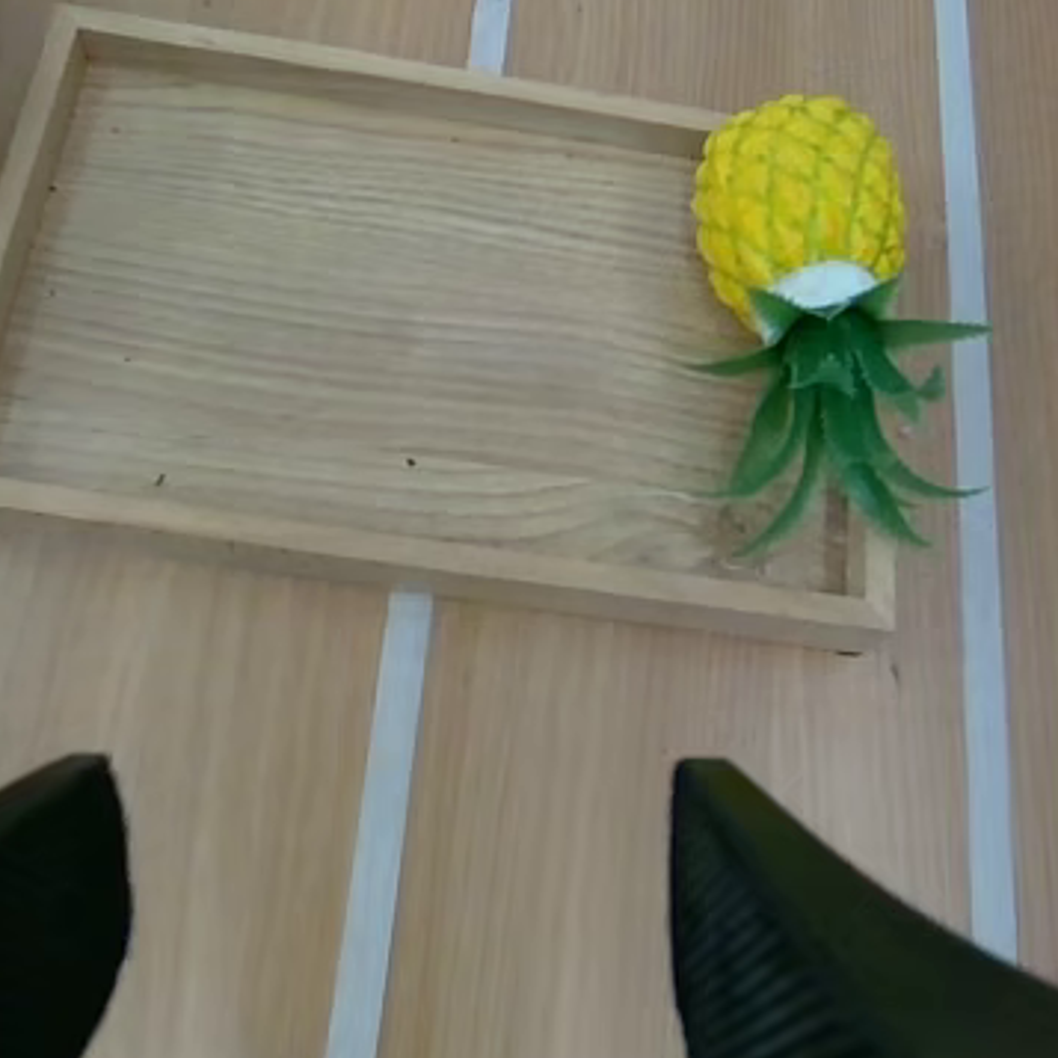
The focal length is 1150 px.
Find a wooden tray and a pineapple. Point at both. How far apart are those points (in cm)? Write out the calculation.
Wooden tray: at (312, 309), depth ≈ 33.6 cm
Pineapple: at (798, 203), depth ≈ 30.0 cm
Offset across the image ≈ 13.6 cm
Depth offset = 33.6 − 30.0 = 3.6 cm
Distance = √(offset across the image² + depth offset²) = √(13.6² + 3.6²) = 14.1 cm
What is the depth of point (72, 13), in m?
0.34
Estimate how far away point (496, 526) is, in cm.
32.0
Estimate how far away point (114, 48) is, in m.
0.35
